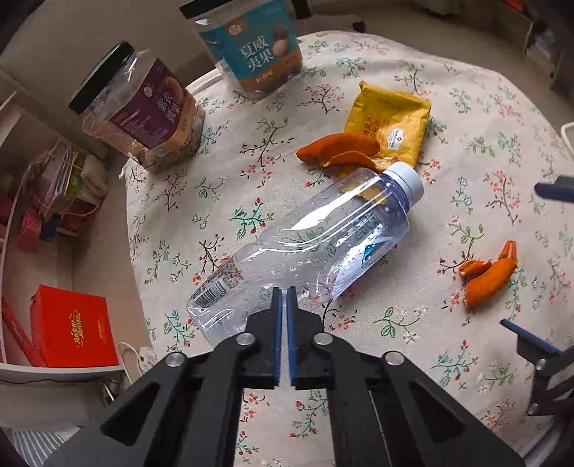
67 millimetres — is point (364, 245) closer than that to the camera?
no
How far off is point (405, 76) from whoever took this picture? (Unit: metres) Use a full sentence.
Seen from the camera, point (405, 76) lies at a depth of 0.197 metres.
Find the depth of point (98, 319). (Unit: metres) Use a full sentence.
The estimated depth of point (98, 319) from the camera is 0.529 metres.
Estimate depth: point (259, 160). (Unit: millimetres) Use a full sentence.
Point (259, 160) appears at a camera distance of 214 millimetres.
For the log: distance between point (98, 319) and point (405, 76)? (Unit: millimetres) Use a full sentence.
The distance separating point (98, 319) and point (405, 76) is roughly 977 millimetres.
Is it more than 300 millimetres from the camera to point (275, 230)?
no
